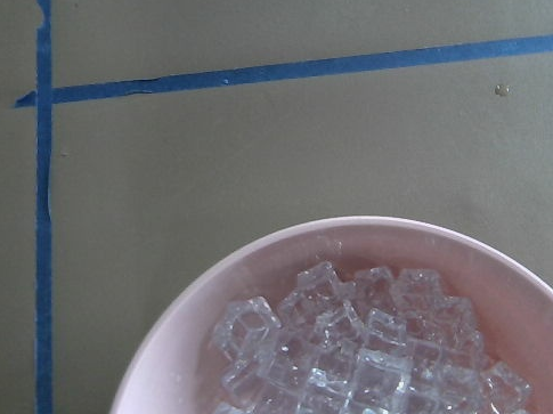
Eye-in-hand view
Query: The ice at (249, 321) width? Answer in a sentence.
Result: To fit around the ice at (249, 321), the fingers should spread 1.2 in.
